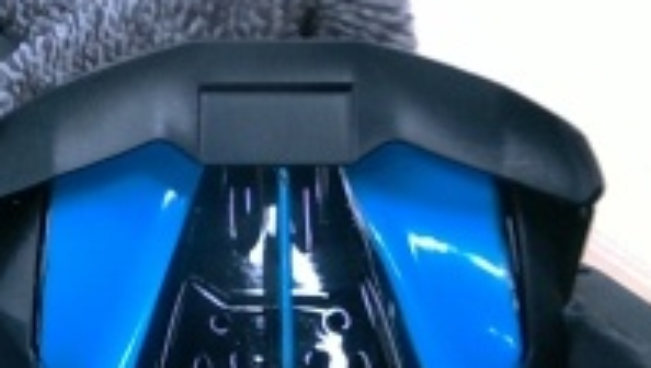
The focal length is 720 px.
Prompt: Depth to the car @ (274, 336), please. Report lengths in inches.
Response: 3 inches.

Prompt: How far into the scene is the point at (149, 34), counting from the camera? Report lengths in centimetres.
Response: 12 centimetres.

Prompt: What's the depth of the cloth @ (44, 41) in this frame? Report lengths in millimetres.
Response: 121 millimetres.

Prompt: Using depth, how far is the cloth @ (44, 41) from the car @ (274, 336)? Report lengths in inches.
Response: 3 inches.

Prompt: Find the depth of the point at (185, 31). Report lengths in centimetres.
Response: 12 centimetres.

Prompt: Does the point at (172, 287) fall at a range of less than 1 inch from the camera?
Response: No.

